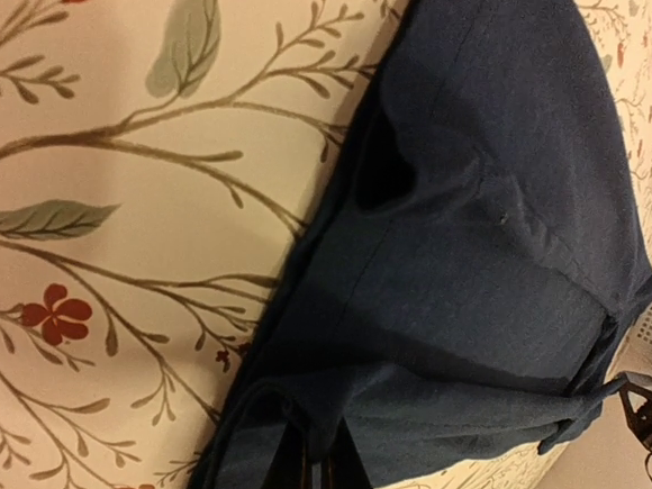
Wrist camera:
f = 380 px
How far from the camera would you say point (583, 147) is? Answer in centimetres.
14.8 centimeters
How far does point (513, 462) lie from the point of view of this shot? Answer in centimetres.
35.1 centimeters
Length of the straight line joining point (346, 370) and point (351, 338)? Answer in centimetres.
1.0 centimeters
